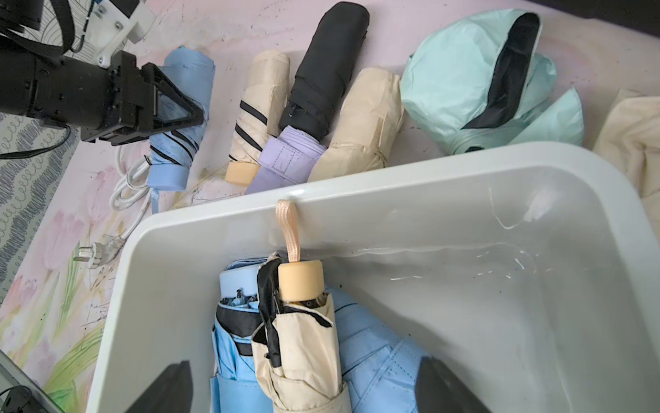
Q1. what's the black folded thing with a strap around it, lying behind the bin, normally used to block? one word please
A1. rain

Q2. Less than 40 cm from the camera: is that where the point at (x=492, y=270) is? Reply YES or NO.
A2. YES

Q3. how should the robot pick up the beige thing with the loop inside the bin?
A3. grip it gently around the middle

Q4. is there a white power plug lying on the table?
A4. yes, there is

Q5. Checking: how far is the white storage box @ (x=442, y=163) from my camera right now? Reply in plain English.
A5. As far as I can tell, the white storage box @ (x=442, y=163) is 16.6 cm from the camera.

